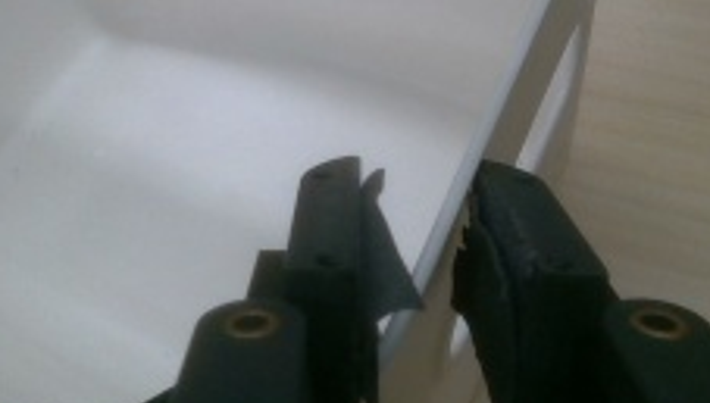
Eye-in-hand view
Is the point at [527, 395] or is the point at [608, 123] the farther one from the camera?
It's the point at [608, 123].

Compute the depth of the point at [70, 276] in camera coordinates.
Estimated at 0.268 m.

How far into the scene is the point at [73, 85], counting from the camera?
The camera is 0.312 m from the point at [73, 85].

I'd like the distance from the camera to the point at [273, 373].
Estimated at 0.062 m.

Guess how far the point at [126, 276] is from the lens.
That's 0.264 m.

